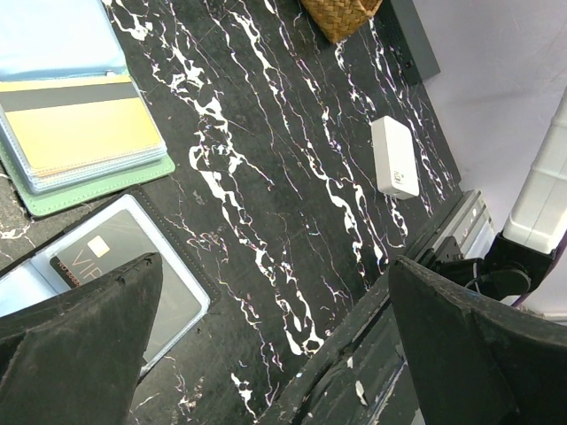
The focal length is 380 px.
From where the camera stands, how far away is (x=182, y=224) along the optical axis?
0.953 feet

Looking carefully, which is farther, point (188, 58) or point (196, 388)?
point (188, 58)

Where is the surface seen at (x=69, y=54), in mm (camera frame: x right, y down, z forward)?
(-141, -104, 250)

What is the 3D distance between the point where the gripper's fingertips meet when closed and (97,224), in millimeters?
137

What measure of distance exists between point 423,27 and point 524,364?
2.456ft

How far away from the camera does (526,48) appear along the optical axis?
611 mm

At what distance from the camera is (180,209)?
291 mm

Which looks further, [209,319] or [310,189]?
[310,189]

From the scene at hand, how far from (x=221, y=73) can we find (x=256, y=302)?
20.9 cm

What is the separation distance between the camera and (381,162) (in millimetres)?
502

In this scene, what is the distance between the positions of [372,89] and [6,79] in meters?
0.451

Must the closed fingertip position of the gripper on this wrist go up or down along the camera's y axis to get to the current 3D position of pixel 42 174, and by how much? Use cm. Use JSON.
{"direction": "up", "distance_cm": 4.1}

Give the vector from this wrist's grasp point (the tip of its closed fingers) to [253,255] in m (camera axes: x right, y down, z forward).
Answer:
(-0.022, 0.018, 0.182)

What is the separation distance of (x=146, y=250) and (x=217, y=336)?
8.9cm

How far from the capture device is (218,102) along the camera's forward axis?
0.344 meters

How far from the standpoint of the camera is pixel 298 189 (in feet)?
1.278

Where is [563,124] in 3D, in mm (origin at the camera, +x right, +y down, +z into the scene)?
(284, -89, 387)

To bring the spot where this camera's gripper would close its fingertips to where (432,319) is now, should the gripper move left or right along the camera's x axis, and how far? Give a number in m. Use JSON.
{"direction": "right", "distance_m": 0.046}

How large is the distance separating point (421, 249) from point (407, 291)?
446 millimetres

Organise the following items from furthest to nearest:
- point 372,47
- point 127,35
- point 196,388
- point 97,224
point 372,47 → point 127,35 → point 196,388 → point 97,224

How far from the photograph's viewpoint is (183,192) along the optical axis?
11.71 inches

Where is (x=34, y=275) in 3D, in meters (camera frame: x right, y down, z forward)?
(-0.136, 0.035, 0.207)

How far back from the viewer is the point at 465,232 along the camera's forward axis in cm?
66.4

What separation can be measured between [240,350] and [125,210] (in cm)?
14.1

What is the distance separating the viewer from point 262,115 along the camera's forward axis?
38.0cm

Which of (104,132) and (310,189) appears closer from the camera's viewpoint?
(104,132)

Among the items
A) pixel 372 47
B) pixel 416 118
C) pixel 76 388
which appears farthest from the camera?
pixel 416 118
